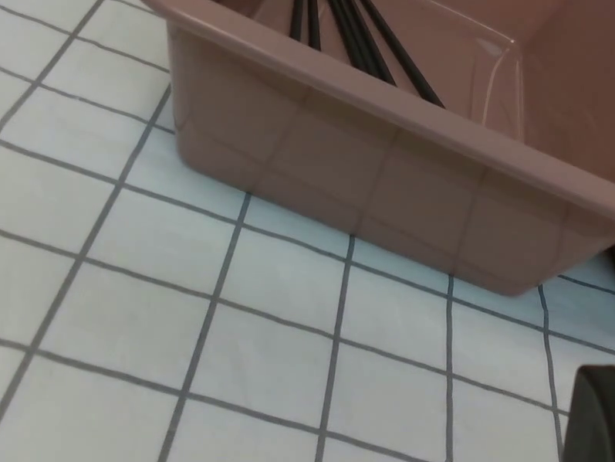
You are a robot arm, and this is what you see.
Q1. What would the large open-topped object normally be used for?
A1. It is a bin normally used for storing or carrying things.

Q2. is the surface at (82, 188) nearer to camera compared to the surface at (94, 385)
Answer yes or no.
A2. No

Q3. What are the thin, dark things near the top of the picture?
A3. They are several slim black sticks, possibly chopsticks.

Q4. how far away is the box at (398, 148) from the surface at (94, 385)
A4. It's about 127 millimetres.

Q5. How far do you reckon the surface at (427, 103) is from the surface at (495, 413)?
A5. roughly 123 millimetres

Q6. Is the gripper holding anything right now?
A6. Nothing that can be seen.

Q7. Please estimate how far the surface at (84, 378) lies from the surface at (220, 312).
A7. Roughly 52 millimetres in a straight line.

